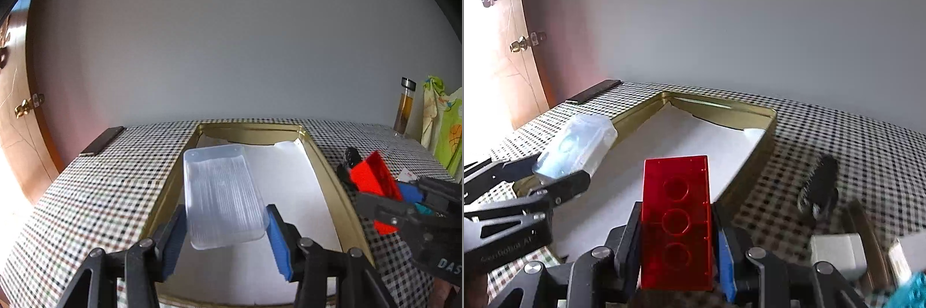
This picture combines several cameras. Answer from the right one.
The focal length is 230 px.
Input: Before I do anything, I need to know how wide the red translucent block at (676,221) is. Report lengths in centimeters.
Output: about 3.0cm
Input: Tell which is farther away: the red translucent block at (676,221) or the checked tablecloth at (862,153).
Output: the checked tablecloth
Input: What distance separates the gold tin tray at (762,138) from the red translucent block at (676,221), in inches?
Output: about 6.3in
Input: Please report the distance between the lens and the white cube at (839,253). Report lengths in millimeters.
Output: about 129mm
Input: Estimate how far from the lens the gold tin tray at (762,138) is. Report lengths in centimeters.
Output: about 22.0cm
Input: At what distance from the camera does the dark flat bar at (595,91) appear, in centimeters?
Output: about 56.6cm
